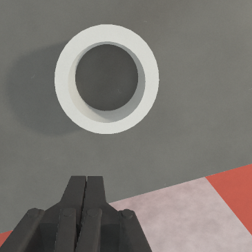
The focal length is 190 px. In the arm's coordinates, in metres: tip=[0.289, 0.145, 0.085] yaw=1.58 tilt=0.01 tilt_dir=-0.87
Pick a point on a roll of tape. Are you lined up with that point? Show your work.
Roll of tape: pixel (141, 94)
Spot straight below the gripper: (96, 131)
Offset right in the image: about 0.047 m
Offset up in the image: about 0.039 m
Image right, in the arm's axes = (cos(yaw), sin(yaw)) = (cos(1.58), sin(1.58)) = (-0.009, 1.000)
Image up, in the arm's axes = (-sin(yaw), cos(yaw)) = (-1.000, -0.009)
Move = offset right * image right + offset up * image up = 0.047 * (-0.009, 1.000) + 0.039 * (-1.000, -0.009) = (-0.039, 0.047) m
Target = tip + move = (0.289, 0.145) + (-0.039, 0.047) = (0.250, 0.192) m
Distance to move = sqrt((-0.039)^2 + 0.047^2) = 0.061 m
Lined up (within 0.02 m)? 0.061 >= 0.02, so no
